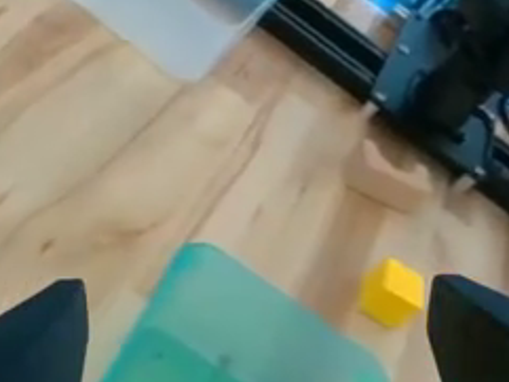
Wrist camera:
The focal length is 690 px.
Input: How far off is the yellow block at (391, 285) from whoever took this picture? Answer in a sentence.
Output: The depth at the yellow block at (391, 285) is 17 in.
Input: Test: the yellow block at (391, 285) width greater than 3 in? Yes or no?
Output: no
